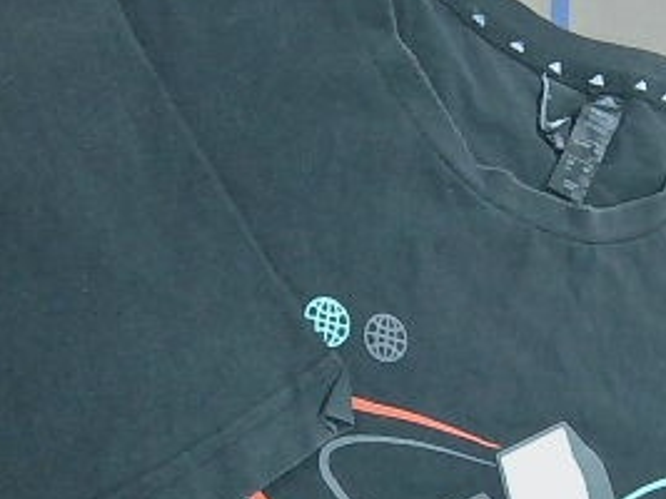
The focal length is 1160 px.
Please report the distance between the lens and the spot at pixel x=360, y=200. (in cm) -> 42.8 centimetres
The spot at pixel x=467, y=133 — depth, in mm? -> 463 millimetres
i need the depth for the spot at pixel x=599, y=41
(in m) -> 0.506 metres
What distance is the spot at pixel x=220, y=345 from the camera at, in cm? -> 38.3 centimetres
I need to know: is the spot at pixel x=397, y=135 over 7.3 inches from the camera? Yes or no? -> Yes
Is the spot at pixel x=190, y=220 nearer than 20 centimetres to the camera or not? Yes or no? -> No
